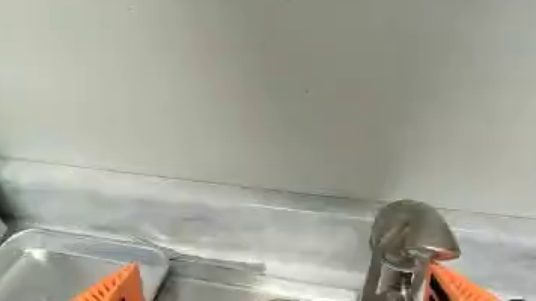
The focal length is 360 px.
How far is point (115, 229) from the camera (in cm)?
48.2
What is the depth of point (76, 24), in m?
0.318
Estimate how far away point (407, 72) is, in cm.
28.8
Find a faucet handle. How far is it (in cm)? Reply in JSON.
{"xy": [411, 235], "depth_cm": 23.5}
